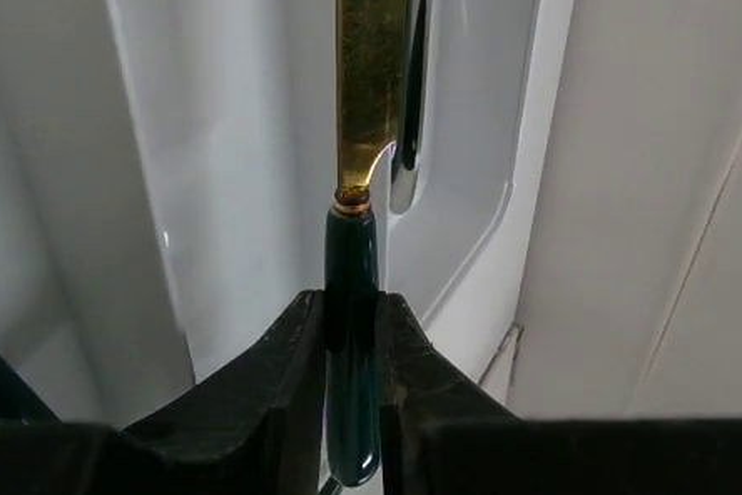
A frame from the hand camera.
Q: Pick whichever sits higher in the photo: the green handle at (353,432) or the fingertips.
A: The fingertips.
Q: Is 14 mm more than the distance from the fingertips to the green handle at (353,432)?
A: No.
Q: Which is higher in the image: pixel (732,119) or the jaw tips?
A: Pixel (732,119).
